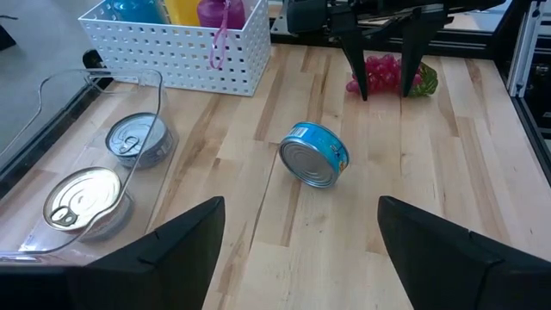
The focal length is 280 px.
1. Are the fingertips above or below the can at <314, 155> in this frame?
Below
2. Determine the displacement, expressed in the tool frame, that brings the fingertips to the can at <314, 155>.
Right: 3.1 centimeters, down: 5.2 centimeters, forward: 20.5 centimeters
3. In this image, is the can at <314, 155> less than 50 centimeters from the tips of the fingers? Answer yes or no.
Yes
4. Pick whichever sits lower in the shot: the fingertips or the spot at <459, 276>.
The spot at <459, 276>
